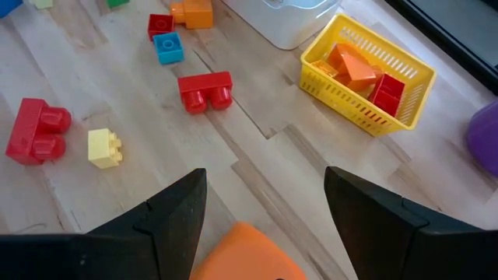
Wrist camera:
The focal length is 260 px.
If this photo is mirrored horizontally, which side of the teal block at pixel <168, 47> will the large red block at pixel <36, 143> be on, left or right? Right
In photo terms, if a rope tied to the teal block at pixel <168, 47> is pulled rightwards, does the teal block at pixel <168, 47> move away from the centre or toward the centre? Toward the centre
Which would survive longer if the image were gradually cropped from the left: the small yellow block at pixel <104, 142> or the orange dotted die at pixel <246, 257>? The orange dotted die
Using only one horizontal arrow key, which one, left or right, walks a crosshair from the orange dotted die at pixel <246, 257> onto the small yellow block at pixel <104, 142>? Left
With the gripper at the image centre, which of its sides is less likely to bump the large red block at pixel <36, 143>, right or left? Right
